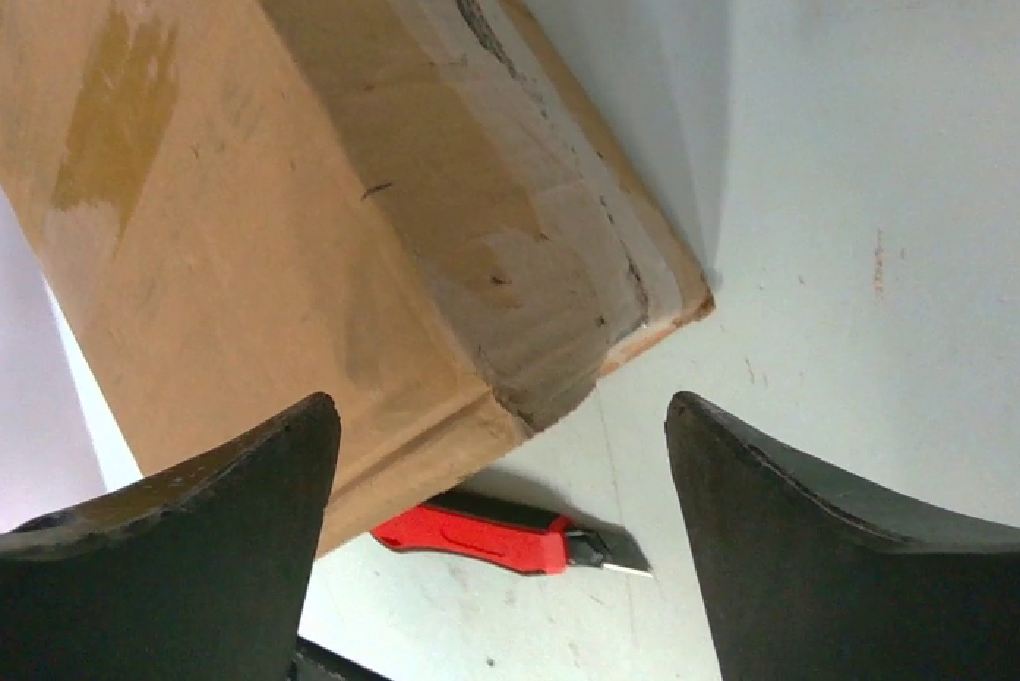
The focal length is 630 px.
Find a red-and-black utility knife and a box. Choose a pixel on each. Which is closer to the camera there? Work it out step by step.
Red-and-black utility knife: pixel (512, 535), depth ≈ 30.5 cm
Box: pixel (335, 208), depth ≈ 14.5 cm
Compare the depths: 14.5 < 30.5
Answer: box
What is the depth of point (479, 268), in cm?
14.3
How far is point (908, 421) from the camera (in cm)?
20.6
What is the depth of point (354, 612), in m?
0.447
